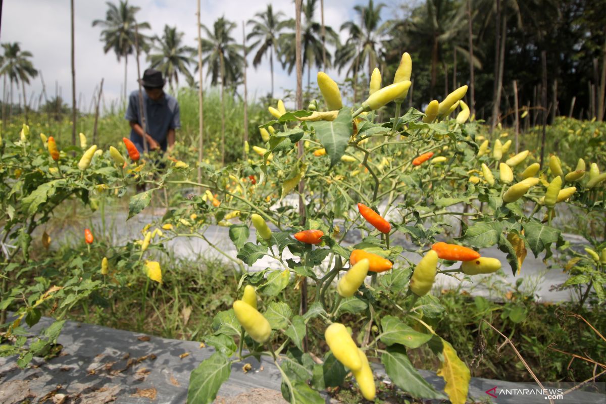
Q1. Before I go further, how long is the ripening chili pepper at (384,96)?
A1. About 5.4 centimetres

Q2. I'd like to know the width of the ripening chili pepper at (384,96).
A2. About 1.3 centimetres

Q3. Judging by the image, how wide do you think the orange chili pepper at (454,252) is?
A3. About 1.4 centimetres

